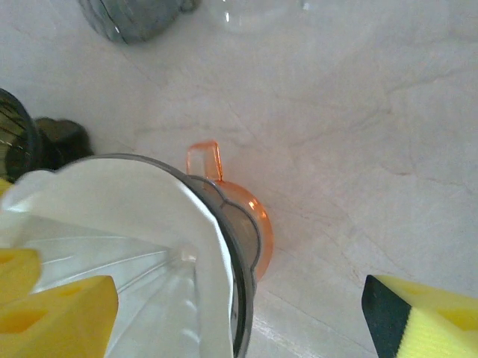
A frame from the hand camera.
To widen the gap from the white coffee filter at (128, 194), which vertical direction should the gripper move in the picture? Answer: down
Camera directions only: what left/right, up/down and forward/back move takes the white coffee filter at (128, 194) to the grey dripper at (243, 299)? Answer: right by 4.4 centimeters, down by 3.4 centimeters, back by 1.7 centimeters
